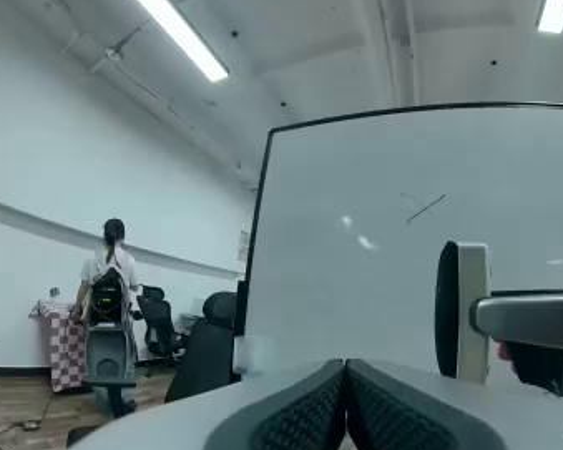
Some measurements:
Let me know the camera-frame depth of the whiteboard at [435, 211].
23.2 inches
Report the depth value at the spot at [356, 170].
29.5 inches
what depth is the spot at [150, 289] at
118.4 inches
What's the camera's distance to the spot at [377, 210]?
26.5 inches
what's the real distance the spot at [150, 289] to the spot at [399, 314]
125.1 inches
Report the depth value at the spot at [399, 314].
21.9 inches
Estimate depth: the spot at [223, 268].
168.1 inches
